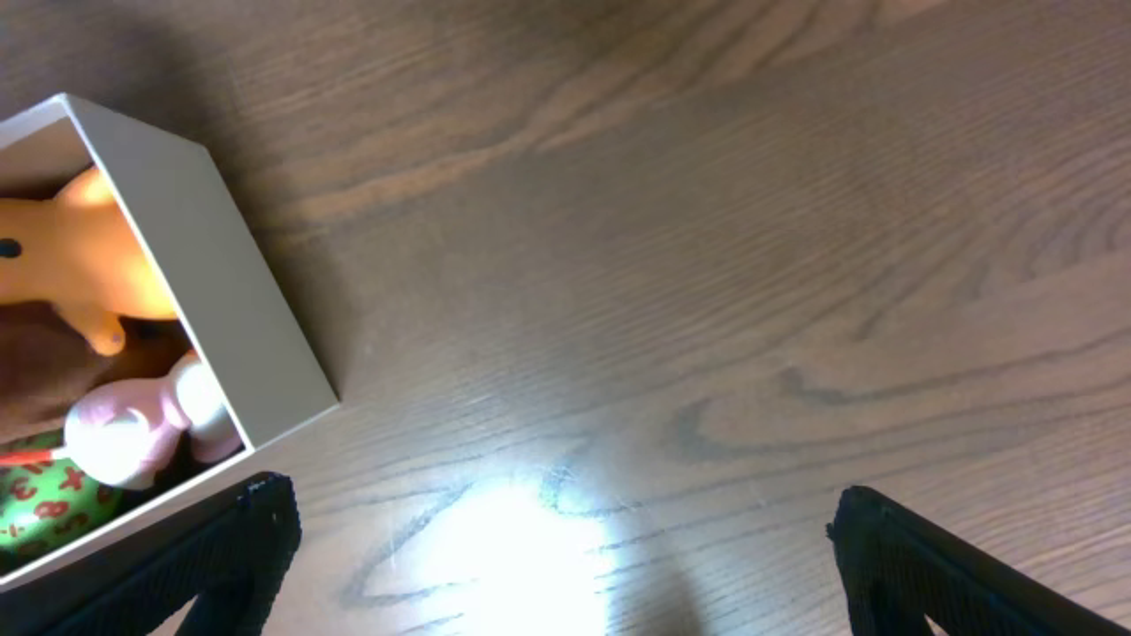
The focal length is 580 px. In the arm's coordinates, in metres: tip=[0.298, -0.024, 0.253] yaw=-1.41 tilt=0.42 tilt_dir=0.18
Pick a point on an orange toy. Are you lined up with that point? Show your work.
Orange toy: pixel (73, 257)
Spot straight below the gripper: (566, 369)
Error right in the picture ≈ -0.254 m
Error up in the picture ≈ 0.064 m
Picture right, in the arm's axes = (cos(yaw), sin(yaw)) = (cos(-1.41), sin(-1.41)) = (0.160, -0.987)
Picture up, in the arm's axes = (-sin(yaw), cos(yaw)) = (0.987, 0.160)
Move = error right * picture right + error up * picture up = -0.254 * (0.160, -0.987) + 0.064 * (0.987, 0.160) = (0.023, 0.261) m
Goal = tip + move = (0.298, -0.024) + (0.023, 0.261) = (0.321, 0.237) m
Length of the move = sqrt(0.023^2 + 0.261^2) = 0.262 m
Lined up (within 0.02 m)? 0.262 >= 0.02, so no
